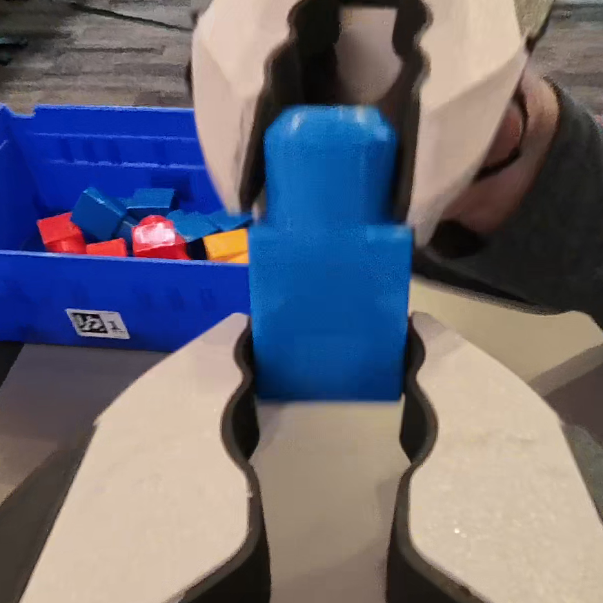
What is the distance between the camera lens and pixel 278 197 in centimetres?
10.7

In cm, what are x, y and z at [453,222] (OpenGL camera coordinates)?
(7.8, 3.8, -28.7)

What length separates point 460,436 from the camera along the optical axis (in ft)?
0.284

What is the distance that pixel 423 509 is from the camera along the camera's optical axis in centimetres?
7.3

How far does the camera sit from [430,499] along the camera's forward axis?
0.245ft

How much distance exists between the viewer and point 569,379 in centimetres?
40.6

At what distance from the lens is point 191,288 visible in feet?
1.249

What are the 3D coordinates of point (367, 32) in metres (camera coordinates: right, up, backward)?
(0.021, 0.082, -0.185)

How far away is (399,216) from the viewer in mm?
108

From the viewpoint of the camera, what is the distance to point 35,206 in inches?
22.97

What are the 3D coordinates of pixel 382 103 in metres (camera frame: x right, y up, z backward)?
(0.028, 0.065, -0.196)

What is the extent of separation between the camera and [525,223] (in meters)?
0.283
